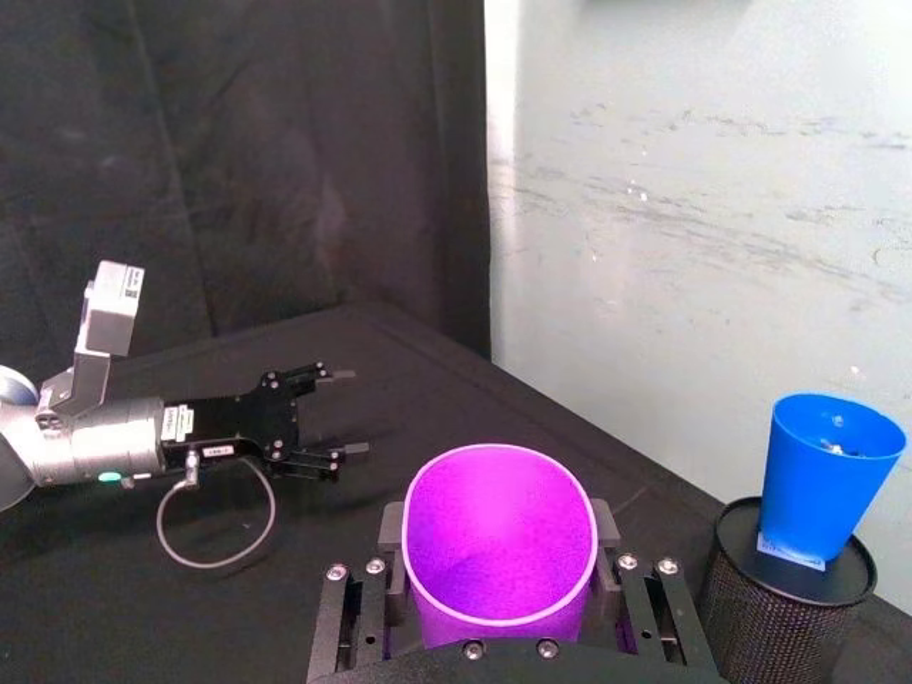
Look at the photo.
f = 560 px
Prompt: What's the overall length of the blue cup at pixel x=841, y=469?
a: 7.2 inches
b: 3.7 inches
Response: b

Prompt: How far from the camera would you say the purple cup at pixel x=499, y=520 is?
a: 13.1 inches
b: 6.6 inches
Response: b

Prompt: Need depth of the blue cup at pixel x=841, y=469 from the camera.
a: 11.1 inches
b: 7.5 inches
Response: a

